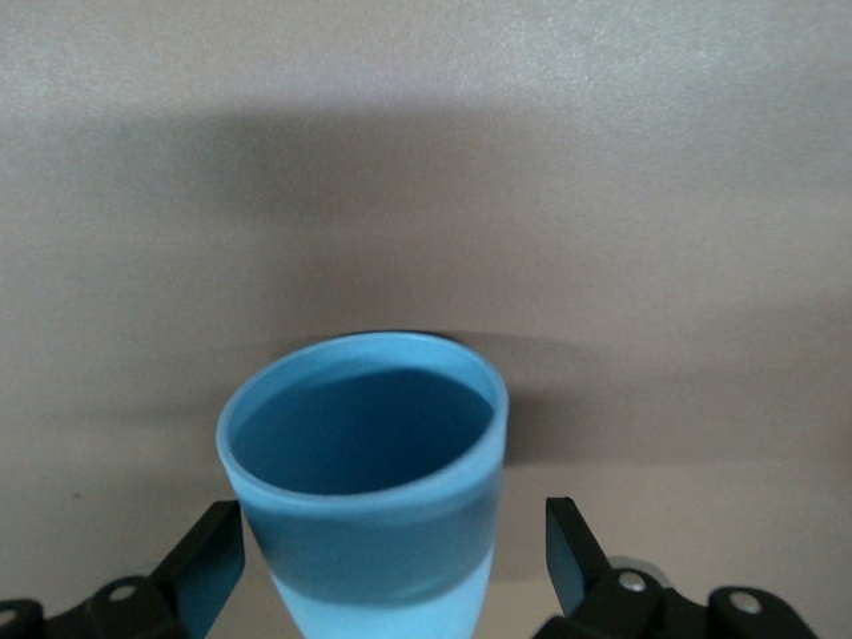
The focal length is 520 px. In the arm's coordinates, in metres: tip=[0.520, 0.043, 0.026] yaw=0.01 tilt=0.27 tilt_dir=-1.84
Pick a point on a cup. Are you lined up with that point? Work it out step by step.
Cup: pixel (362, 446)
Where the gripper would land: (395, 509)
Gap right in the image ≈ -0.015 m
Gap up in the image ≈ 0.005 m
Image right, in the arm's axes = (cos(yaw), sin(yaw)) = (cos(0.01), sin(0.01)) = (1.000, 0.010)
Image up, in the arm's axes = (-sin(yaw), cos(yaw)) = (-0.010, 1.000)
Move = gap right · image right + gap up · image up = -0.015 · (1.000, 0.010) + 0.005 · (-0.010, 1.000) = (-0.015, 0.005) m
New position = tip + move = (0.520, 0.043) + (-0.015, 0.005) = (0.505, 0.048) m
Distance to move = √((-0.015)² + 0.005²) = 0.016 m
Lined up (within 0.02 m)? 0.016 < 0.02, so yes
